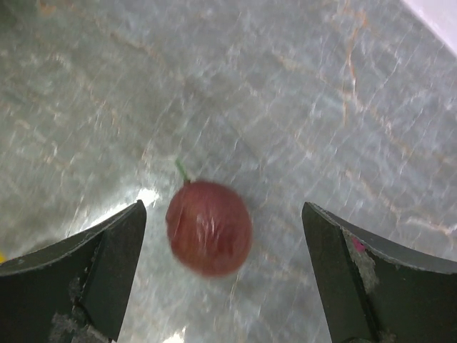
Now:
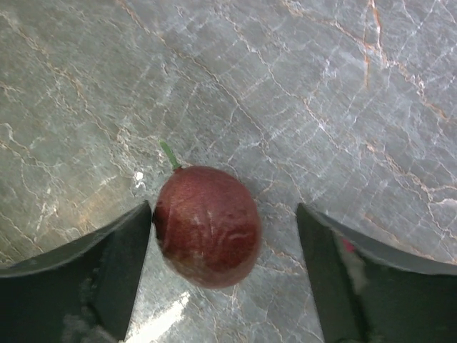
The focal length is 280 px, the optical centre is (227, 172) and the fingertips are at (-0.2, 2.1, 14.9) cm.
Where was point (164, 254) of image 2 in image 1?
[173, 249]
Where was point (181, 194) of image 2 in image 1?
[189, 199]
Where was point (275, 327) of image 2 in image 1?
[266, 325]
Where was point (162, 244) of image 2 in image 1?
[171, 241]
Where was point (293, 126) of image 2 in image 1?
[285, 154]
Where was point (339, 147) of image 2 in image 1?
[322, 172]
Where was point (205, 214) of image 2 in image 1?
[207, 214]
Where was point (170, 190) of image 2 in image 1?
[180, 197]
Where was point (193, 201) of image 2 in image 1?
[198, 205]
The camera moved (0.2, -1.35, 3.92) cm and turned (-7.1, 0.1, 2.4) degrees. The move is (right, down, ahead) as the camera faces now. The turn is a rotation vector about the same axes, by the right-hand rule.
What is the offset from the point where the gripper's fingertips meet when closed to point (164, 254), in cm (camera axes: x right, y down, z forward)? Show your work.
Same point in image 1: (173, 249)
Lens distortion: small
With the camera's turn undone = (173, 249) rotated by (7.1, -0.1, -2.4) degrees = (176, 215)
Disparity in y = 215 - 254 = -39 px
Pixels from centre = 215 - 172 = 43 px
Depth = (focal length · move down - pixels from centre · move ahead) / disparity = (280 · (-1.35) - 43 · 3.92) / (-39) = (-378 - 168.56) / (-39) = -546.56 / (-39) = 14.0 cm
Right of the camera = (x - centre x) · depth / focal length = (164 - 227) · 14.0 / 280 = -3.1 cm
Down from the camera = (y - centre y) · depth / focal length = (254 - 172) · 14.0 / 280 = 4.1 cm
From the fingertips = (right, down, depth) - fingertips = (-3.1, 4.1, 14.0) - (-0.2, 2.1, 14.9) = (-2.9, 2.0, -0.9) cm
Between the fingers? maybe
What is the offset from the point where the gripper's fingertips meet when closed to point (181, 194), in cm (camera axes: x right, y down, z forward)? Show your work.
Same point in image 1: (189, 199)
Lens distortion: small
With the camera's turn undone = (189, 199) rotated by (7.1, -0.1, -2.4) degrees = (189, 166)
Disparity in y = 166 - 194 = -28 px
Pixels from centre = 166 - 172 = -6 px
Depth = (focal length · move down - pixels from centre · move ahead) / disparity = (280 · (-1.35) - (-6) · 3.92) / (-28) = (-378 - (-23.52)) / (-28) = -354.48 / (-28) = 12.7 cm
Right of the camera = (x - centre x) · depth / focal length = (181 - 227) · 12.7 / 280 = -2.1 cm
Down from the camera = (y - centre y) · depth / focal length = (194 - 172) · 12.7 / 280 = 1.0 cm
From the fingertips = (right, down, depth) - fingertips = (-2.1, 1.0, 12.7) - (-0.2, 2.1, 14.9) = (-1.9, -1.1, -2.2) cm
Between the fingers? no
